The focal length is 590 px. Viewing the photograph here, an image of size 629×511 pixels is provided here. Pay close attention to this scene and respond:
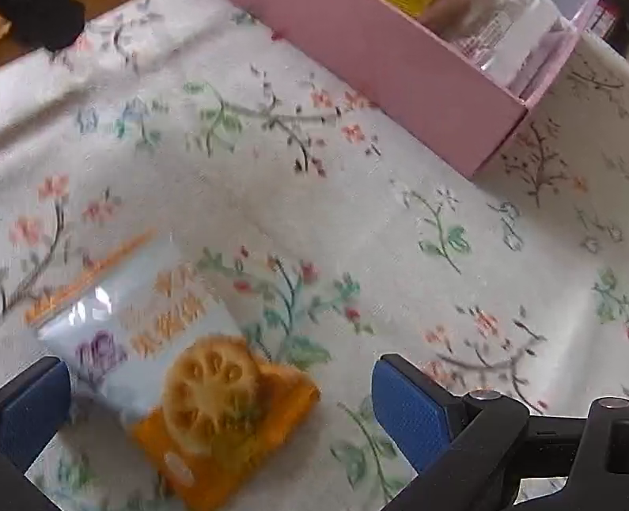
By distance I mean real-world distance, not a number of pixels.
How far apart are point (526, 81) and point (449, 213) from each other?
84mm

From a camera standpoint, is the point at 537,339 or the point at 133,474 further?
the point at 537,339

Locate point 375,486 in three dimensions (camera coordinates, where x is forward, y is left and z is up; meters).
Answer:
(0.162, -0.019, -0.066)

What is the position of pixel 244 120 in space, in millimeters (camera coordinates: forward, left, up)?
(215, 26, 50)

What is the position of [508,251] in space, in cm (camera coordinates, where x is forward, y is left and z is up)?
(22.3, -7.6, 0.1)

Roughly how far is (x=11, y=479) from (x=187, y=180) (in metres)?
0.141

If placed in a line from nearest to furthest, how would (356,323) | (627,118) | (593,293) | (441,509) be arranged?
(441,509)
(356,323)
(593,293)
(627,118)

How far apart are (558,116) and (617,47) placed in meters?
0.839

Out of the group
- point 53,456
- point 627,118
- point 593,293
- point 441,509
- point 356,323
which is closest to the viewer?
point 441,509

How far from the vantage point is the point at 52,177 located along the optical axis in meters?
0.178

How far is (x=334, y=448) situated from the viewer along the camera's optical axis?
6.45 inches

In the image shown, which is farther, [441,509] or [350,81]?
[350,81]

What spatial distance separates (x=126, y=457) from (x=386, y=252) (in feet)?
0.360

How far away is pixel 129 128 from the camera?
0.646 feet

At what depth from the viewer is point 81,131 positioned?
0.190 meters

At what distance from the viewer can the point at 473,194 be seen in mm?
233

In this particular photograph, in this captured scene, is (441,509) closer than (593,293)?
Yes

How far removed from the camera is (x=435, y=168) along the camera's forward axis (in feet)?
0.765

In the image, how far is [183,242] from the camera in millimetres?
182

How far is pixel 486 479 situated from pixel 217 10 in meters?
0.227

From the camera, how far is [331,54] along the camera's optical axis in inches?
9.33

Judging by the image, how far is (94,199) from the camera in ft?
0.589
